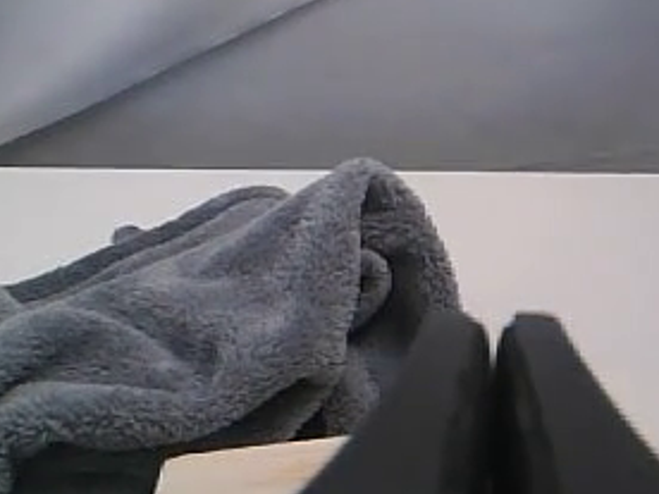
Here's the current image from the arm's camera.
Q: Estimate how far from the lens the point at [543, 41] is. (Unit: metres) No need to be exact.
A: around 0.94 metres
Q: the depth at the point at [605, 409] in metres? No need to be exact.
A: around 0.10 metres
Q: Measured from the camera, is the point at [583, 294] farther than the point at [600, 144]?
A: no
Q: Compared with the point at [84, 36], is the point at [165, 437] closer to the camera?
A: yes
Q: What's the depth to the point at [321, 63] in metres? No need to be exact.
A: around 0.99 metres
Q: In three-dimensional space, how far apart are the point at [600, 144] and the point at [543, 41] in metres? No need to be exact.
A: around 0.10 metres
